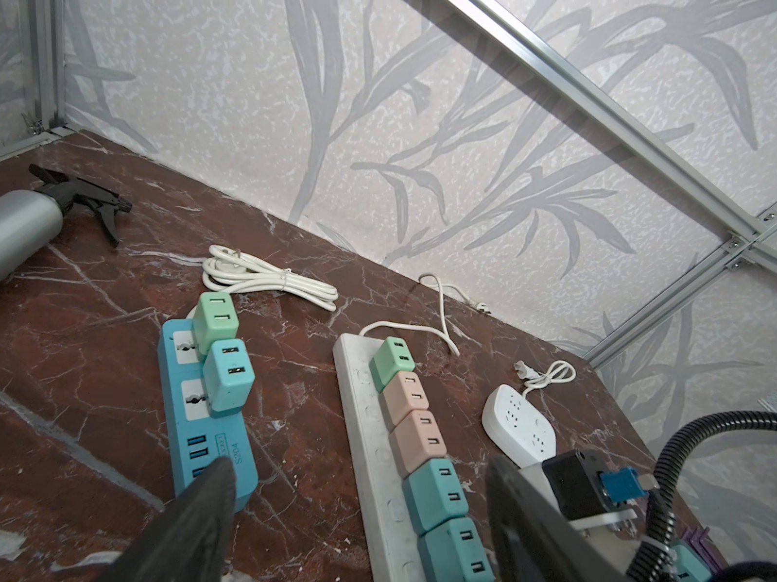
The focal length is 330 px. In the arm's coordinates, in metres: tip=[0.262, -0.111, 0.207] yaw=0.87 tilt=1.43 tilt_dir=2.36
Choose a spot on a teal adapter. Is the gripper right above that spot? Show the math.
Teal adapter: pixel (451, 549)
Going straight down, the gripper lands: below the picture
Offset right in the picture ≈ 0.149 m
Offset up in the picture ≈ 0.041 m
Picture right, in the arm's axes = (cos(yaw), sin(yaw)) = (cos(0.87), sin(0.87)) = (0.645, 0.764)
Picture up, in the arm's axes = (-sin(yaw), cos(yaw)) = (-0.764, 0.645)
Move = offset right × picture right + offset up × picture up = 0.149 × (0.645, 0.764) + 0.041 × (-0.764, 0.645) = (0.065, 0.140) m
Target = tip + move = (0.262, -0.111) + (0.065, 0.140) = (0.327, 0.029) m
Distance to move = √(0.065² + 0.140²) = 0.154 m
Lined up (within 0.02 m)? 0.154 ≥ 0.02, so no
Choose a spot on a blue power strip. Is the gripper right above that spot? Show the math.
Blue power strip: pixel (204, 438)
Going straight down, the gripper lands: below the picture
Offset right in the picture ≈ -0.037 m
Offset up in the picture ≈ 0.095 m
Picture right, in the arm's axes = (cos(yaw), sin(yaw)) = (cos(0.87), sin(0.87)) = (0.645, 0.764)
Picture up, in the arm's axes = (-sin(yaw), cos(yaw)) = (-0.764, 0.645)
Move = offset right × picture right + offset up × picture up = -0.037 × (0.645, 0.764) + 0.095 × (-0.764, 0.645) = (-0.096, 0.033) m
Target = tip + move = (0.262, -0.111) + (-0.096, 0.033) = (0.166, -0.078) m
Distance to move = √((-0.096)² + 0.033²) = 0.102 m
Lined up (within 0.02 m)? 0.102 ≥ 0.02, so no
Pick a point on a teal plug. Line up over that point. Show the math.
Teal plug: pixel (392, 358)
Going straight down, the gripper lands: below the picture
Offset right in the picture ≈ 0.112 m
Offset up in the picture ≈ 0.194 m
Picture right, in the arm's axes = (cos(yaw), sin(yaw)) = (cos(0.87), sin(0.87)) = (0.645, 0.764)
Picture up, in the arm's axes = (-sin(yaw), cos(yaw)) = (-0.764, 0.645)
Move = offset right × picture right + offset up × picture up = 0.112 × (0.645, 0.764) + 0.194 × (-0.764, 0.645) = (-0.076, 0.211) m
Target = tip + move = (0.262, -0.111) + (-0.076, 0.211) = (0.186, 0.100) m
Distance to move = √((-0.076)² + 0.211²) = 0.224 m
Lined up already (within 0.02 m)? 0.224 ≥ 0.02, so no
